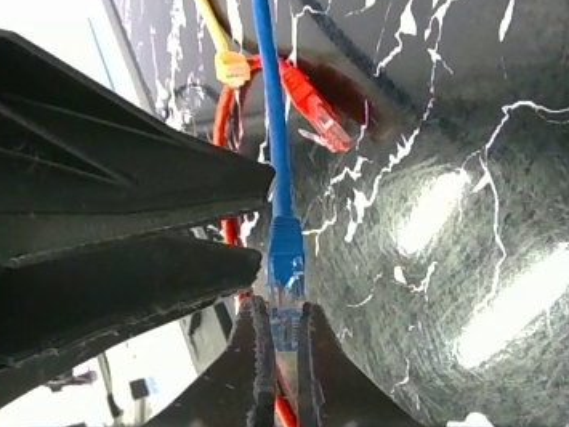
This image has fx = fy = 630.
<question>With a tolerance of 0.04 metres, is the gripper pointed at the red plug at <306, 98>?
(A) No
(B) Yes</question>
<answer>B</answer>
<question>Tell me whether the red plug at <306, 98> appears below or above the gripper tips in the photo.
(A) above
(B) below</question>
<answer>A</answer>
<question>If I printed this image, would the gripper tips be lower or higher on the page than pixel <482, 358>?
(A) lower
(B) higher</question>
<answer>B</answer>
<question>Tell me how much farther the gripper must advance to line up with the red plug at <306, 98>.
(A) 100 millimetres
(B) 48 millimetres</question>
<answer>A</answer>
